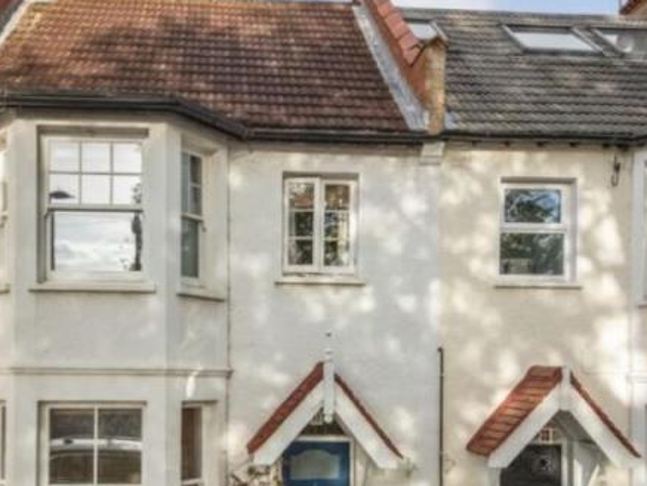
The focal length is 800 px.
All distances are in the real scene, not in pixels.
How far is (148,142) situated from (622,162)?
21.1 ft

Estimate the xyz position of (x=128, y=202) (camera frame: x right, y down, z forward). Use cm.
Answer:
(-239, -49, 970)

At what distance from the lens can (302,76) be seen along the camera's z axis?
12.2 meters

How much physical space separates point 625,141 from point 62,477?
855cm

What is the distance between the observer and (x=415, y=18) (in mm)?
15102

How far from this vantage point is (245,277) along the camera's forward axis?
1051 cm

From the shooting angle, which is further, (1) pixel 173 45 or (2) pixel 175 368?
(1) pixel 173 45

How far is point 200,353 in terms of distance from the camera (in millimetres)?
9816

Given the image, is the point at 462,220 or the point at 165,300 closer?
the point at 165,300

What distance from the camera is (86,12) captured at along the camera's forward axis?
1374cm

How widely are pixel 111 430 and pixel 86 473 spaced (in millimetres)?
594

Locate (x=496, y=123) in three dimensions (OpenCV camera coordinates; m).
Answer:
(2.32, -1.59, 11.41)

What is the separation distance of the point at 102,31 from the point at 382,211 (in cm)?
562

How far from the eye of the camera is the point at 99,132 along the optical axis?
9.59 meters

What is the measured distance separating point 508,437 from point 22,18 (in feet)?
33.0

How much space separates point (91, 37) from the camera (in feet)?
41.8

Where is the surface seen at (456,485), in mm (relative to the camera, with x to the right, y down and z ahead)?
(1763, 3226, 10601)

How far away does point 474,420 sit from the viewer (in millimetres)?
10793

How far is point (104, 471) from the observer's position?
918 cm

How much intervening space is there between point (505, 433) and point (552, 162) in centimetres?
379
